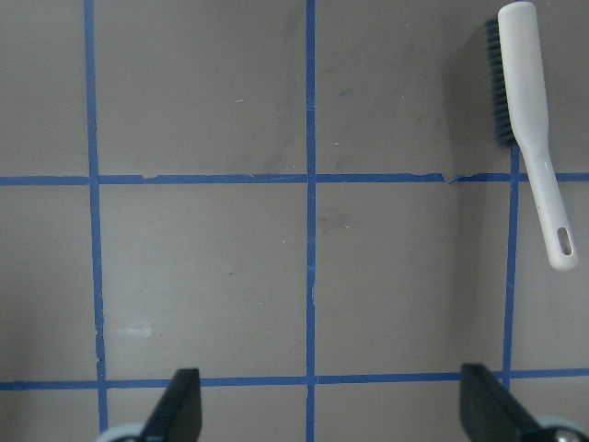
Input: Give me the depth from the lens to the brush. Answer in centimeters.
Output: 43.7 centimeters
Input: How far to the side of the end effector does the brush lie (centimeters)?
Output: Right: 21.5 centimeters
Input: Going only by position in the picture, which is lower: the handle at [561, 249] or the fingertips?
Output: The fingertips
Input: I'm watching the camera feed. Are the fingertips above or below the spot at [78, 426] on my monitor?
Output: Above
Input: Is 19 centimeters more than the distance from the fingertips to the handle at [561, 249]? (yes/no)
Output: No
